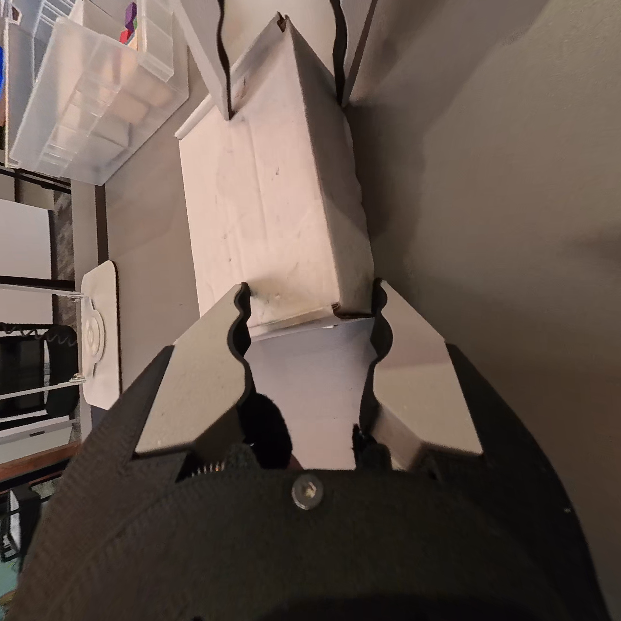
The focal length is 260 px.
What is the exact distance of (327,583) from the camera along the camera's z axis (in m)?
0.039

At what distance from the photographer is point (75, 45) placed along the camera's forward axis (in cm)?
21.0

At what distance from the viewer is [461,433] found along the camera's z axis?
6.3 centimetres

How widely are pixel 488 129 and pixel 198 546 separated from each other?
7.12 inches

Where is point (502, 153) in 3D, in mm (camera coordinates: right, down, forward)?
(89, -73, 120)

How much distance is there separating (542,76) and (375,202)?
0.084 metres

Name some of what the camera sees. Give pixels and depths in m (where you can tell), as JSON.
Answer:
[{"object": "closed white mailer box", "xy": [268, 201], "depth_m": 0.138}, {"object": "clear plastic organiser", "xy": [91, 101]}, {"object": "grey table", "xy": [487, 201], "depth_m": 0.124}]

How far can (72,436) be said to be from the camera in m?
3.014

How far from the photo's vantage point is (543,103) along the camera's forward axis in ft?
0.368

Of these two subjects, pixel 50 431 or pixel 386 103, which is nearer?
pixel 386 103

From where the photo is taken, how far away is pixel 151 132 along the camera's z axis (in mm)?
320

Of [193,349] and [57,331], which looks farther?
[57,331]

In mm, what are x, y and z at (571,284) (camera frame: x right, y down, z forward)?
(107, -11, 107)

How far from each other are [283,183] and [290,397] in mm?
143

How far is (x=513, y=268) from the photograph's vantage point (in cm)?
11.8

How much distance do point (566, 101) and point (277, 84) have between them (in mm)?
129

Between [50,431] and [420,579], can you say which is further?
[50,431]

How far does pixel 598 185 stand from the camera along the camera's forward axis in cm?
10.2
